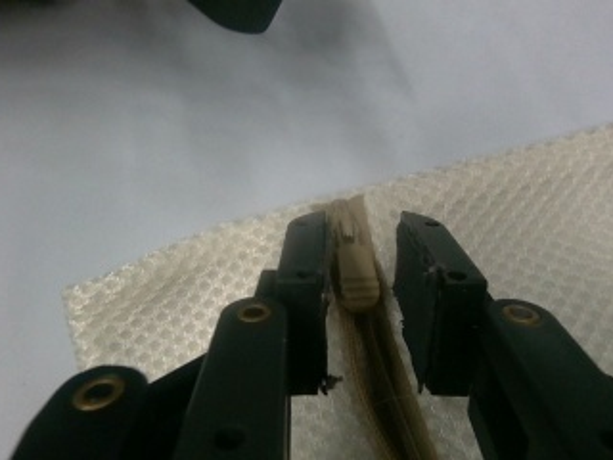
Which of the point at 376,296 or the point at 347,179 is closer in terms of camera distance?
the point at 376,296

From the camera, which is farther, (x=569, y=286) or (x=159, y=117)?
(x=159, y=117)

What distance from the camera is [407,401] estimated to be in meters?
0.086

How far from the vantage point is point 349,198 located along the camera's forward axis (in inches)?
5.20

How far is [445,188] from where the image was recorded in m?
0.128

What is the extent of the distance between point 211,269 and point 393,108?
84 mm

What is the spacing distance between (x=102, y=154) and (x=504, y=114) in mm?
143

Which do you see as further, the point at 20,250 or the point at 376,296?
the point at 20,250

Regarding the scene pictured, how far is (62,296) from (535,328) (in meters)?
0.133

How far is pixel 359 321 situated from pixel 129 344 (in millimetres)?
56

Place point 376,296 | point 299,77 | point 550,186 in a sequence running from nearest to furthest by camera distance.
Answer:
point 376,296
point 550,186
point 299,77

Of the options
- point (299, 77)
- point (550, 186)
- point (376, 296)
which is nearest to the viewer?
point (376, 296)

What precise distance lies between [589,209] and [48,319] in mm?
167

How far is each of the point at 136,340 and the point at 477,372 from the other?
0.077 m

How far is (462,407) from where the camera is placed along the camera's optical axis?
0.085 metres

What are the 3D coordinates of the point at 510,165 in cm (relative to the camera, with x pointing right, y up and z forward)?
(6.5, 2.0, 13.0)

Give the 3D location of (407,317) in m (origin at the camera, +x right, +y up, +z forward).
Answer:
(0.021, -0.018, 0.084)

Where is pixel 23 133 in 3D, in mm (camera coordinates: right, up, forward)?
(-109, 37, 163)

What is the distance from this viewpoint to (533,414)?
4.9cm

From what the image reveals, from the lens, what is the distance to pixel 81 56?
6.94 inches

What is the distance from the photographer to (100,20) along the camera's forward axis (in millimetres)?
184

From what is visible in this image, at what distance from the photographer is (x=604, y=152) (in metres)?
0.127

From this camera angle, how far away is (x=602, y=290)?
0.362 feet
